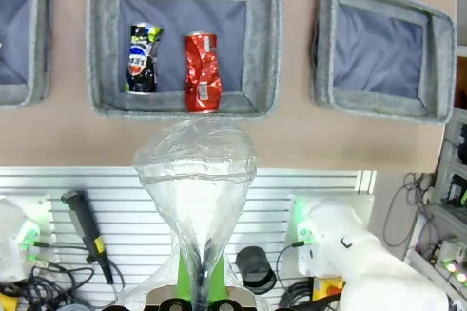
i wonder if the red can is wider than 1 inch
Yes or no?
Yes

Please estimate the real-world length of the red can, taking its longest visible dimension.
Around 4.9 inches

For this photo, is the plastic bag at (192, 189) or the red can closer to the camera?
The plastic bag

